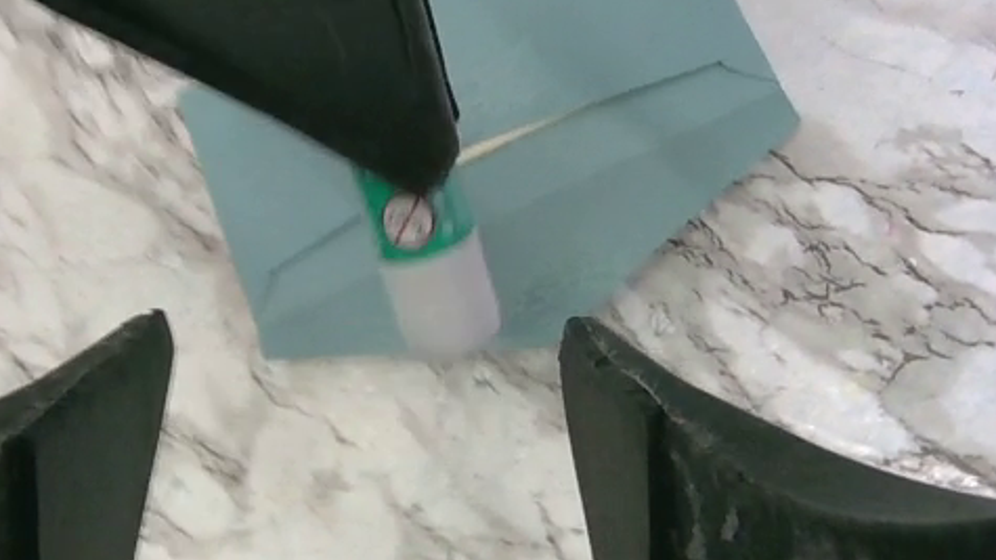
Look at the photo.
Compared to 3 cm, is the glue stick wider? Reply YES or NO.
NO
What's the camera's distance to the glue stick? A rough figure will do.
Maybe 15 cm.
